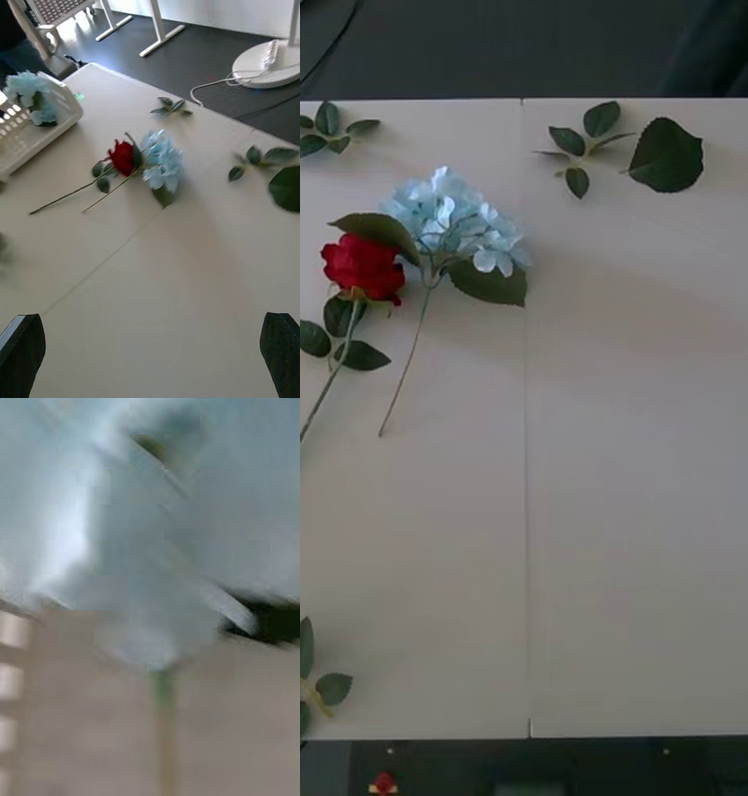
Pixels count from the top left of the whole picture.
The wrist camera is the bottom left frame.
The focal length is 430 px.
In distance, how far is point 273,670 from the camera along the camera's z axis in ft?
0.703

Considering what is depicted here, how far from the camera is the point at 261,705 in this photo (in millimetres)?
212

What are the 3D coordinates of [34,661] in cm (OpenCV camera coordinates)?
(-6.0, 3.4, 23.2)

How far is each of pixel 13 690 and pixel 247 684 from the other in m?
0.118

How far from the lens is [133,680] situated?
0.225m

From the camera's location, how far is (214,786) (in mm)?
210

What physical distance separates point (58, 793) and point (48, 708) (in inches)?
1.70

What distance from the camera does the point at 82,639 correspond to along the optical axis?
0.233 meters

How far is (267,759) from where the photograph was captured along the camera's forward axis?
20.8 cm

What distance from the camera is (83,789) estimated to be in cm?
21.9

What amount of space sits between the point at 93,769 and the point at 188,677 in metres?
0.068

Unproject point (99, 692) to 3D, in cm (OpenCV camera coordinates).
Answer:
(-2.6, 5.0, 22.6)

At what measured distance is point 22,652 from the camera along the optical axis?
0.227 metres

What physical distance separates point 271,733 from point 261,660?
3.7cm
